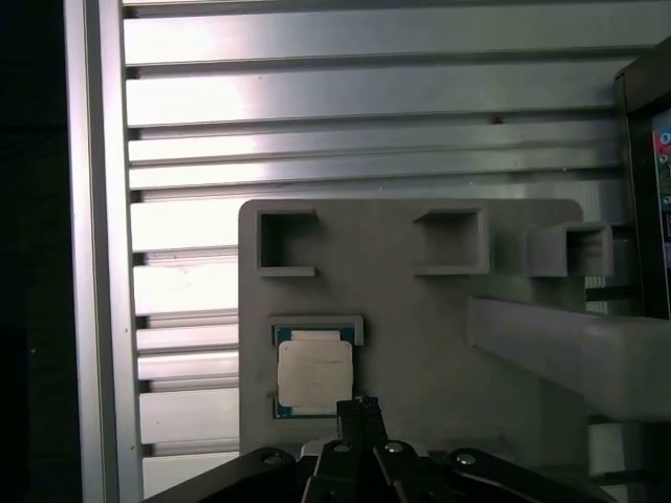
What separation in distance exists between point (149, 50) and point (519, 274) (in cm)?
27.6

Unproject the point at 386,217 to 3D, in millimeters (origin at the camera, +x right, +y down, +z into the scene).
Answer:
(33, -24, 260)

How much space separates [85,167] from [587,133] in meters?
0.325

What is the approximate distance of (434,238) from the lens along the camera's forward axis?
260 millimetres

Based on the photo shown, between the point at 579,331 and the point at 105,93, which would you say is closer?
the point at 579,331

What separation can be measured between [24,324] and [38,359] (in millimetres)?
99

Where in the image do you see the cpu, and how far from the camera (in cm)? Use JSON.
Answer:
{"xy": [311, 375], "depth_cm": 23.9}

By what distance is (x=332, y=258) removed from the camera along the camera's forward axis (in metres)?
0.258

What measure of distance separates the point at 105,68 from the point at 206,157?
87 millimetres

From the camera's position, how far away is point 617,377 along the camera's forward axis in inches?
4.75

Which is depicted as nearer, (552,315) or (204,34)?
(552,315)

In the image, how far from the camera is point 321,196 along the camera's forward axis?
266mm

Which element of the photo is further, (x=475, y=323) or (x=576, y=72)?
(x=576, y=72)

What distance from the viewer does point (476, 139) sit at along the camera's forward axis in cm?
27.0

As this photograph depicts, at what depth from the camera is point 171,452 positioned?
0.258 meters

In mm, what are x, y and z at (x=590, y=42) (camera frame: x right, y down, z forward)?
(171, -142, 273)

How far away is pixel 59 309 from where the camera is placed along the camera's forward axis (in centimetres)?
106.9

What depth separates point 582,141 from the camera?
27.2cm
